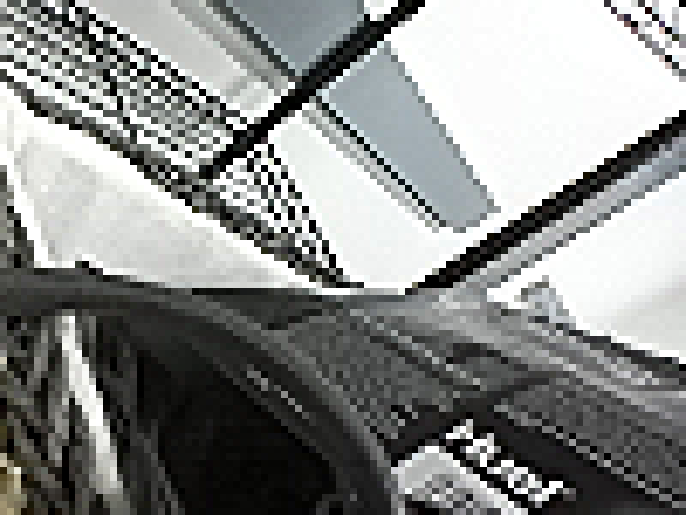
[request] Is it the case that the spot at (435, 120) is closer to the camera than the spot at (161, 30)?
[reply] no
[request] Please tell me the depth of the spot at (593, 17) as seen from the camera. Use m.
[reply] 1.092 metres
[request] For this image, determine the depth of the spot at (394, 113). Use m.
[reply] 0.993 metres
[request] How much further away from here is the spot at (476, 58) than the spot at (318, 72)? Use m.
[reply] 0.215 metres
[request] What's the as-the-crow-flies distance from the spot at (318, 72) to the spot at (161, 30)? Use m.
[reply] 0.216 metres
[request] Estimate depth: the spot at (325, 106). Use m.
[reply] 0.888 metres
